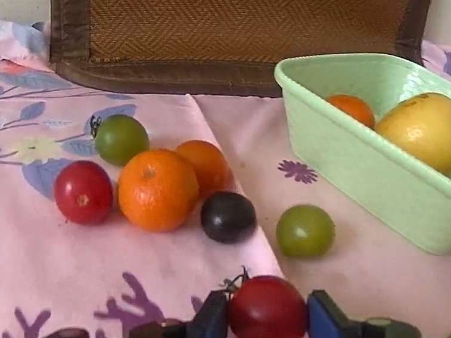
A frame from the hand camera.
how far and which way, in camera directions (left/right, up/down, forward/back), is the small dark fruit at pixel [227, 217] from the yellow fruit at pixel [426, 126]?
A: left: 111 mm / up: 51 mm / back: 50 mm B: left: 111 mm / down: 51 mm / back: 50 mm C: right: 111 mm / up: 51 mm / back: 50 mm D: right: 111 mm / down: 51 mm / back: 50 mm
B

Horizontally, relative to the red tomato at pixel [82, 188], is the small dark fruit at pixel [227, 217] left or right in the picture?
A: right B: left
A

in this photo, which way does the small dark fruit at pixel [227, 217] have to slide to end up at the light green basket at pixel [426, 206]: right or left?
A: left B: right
B

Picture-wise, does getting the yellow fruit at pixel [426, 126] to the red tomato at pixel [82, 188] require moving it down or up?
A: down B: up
A

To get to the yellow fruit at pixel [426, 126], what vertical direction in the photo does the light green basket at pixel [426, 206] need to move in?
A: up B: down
A

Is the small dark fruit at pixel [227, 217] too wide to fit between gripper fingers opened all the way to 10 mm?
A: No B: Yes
B

